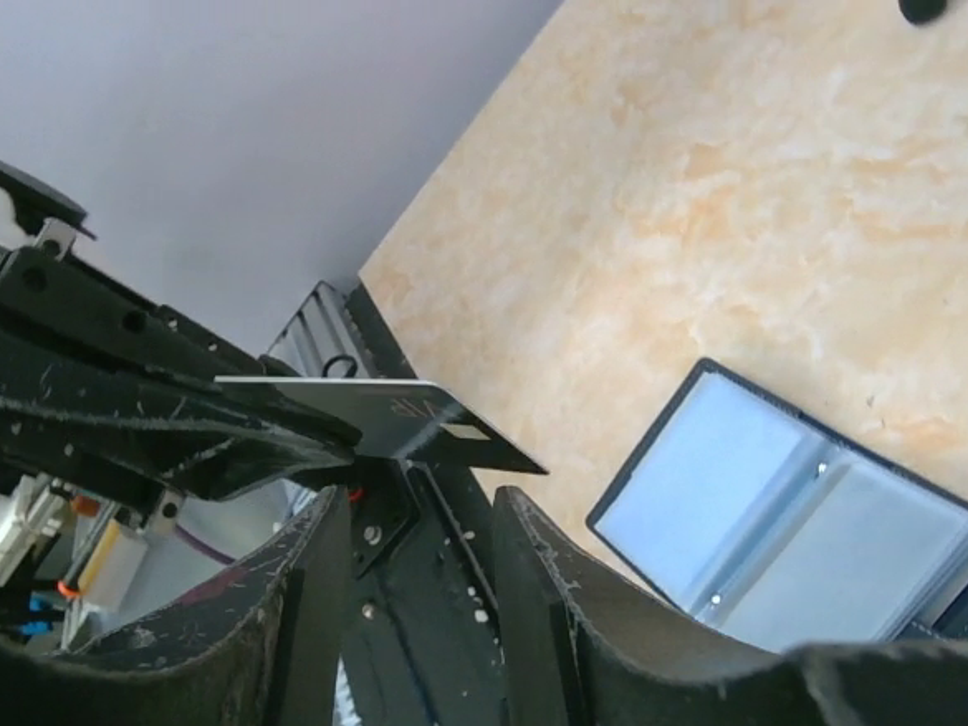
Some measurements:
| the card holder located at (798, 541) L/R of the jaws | Right |
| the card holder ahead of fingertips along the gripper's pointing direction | 6.0 cm |
